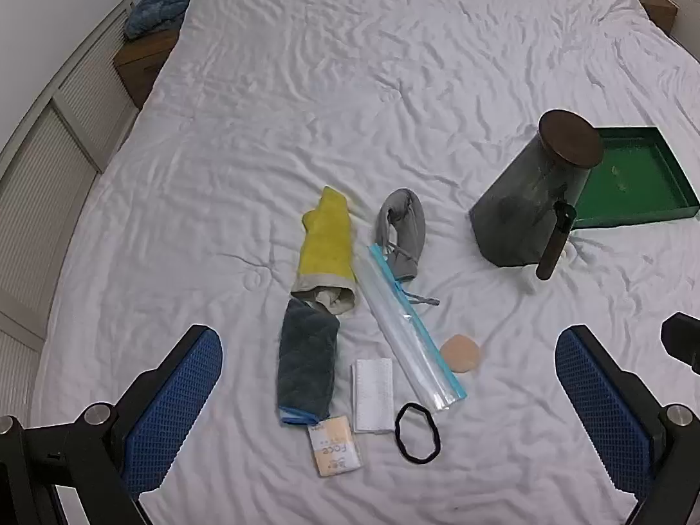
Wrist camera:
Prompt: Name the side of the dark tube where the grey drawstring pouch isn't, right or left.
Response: right

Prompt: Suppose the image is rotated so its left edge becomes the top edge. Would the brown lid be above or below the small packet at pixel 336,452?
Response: below

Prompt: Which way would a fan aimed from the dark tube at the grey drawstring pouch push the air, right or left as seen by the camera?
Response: left

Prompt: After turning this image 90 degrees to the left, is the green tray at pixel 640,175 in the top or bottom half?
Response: top

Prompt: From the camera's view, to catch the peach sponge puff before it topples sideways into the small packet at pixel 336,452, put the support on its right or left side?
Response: left

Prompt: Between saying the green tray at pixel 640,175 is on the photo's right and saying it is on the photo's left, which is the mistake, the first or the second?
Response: the second

